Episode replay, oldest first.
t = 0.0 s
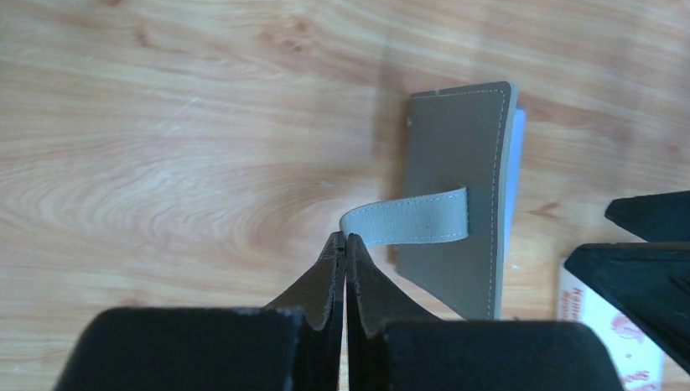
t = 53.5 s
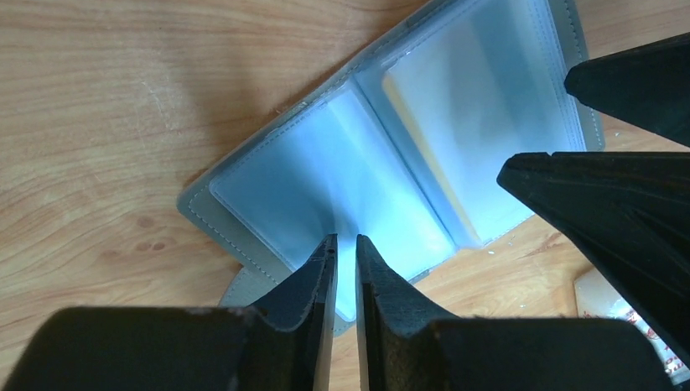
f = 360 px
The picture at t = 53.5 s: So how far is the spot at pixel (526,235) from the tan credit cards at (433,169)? 8.5 cm
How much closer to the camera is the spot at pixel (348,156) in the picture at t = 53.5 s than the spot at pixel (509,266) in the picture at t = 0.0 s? 11.0 cm
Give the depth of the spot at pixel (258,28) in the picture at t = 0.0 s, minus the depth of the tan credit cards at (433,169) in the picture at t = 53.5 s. 5.0 cm
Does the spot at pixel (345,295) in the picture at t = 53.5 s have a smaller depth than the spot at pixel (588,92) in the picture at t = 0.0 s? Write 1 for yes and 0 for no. 1
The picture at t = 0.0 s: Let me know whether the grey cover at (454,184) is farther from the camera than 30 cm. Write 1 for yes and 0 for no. 0
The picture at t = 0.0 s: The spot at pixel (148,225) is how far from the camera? 19.2 cm
